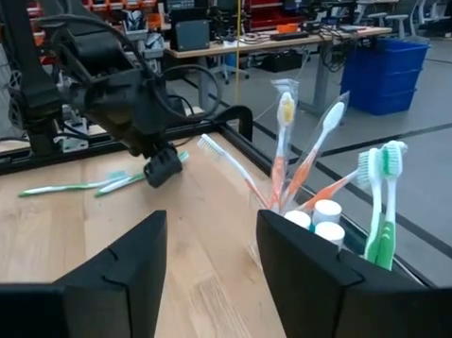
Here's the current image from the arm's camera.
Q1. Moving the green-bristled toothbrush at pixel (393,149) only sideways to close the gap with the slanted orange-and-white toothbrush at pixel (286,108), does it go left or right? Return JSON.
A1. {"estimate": "left"}

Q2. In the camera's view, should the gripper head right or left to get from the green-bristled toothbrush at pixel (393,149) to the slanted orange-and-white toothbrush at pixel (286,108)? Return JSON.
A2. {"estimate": "left"}

